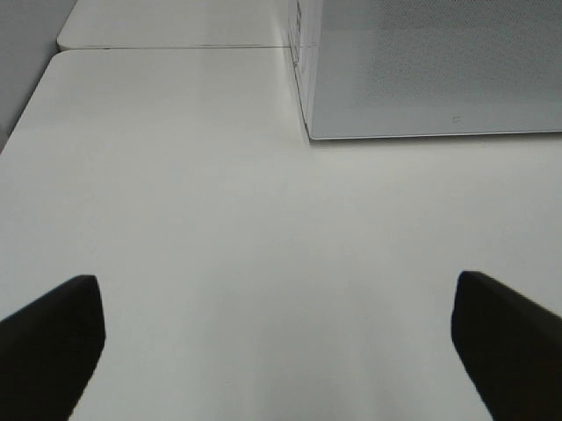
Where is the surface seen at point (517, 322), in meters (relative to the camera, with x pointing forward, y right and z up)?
(0.094, 0.051, -0.028)

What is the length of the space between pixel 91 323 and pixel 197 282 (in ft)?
0.722

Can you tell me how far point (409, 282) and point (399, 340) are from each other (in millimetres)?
46

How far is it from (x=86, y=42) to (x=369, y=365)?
1.839 ft

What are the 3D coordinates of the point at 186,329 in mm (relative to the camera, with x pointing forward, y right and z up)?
(305, -65, -97)

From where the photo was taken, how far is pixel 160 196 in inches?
15.45

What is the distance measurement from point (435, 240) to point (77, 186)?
0.322m

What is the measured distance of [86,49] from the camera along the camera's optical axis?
1.939 feet

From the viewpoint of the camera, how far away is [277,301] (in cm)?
31.5

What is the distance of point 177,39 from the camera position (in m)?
0.596

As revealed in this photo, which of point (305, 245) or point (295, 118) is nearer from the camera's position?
point (305, 245)

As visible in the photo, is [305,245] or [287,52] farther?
[287,52]

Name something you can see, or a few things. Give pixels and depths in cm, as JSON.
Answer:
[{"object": "microwave", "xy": [421, 79], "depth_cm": 38.0}]

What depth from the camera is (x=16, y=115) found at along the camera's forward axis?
492 mm

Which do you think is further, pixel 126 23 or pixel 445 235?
pixel 126 23

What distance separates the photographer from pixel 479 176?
38.7 centimetres

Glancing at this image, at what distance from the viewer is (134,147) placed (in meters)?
0.439

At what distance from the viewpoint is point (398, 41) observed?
13.94 inches
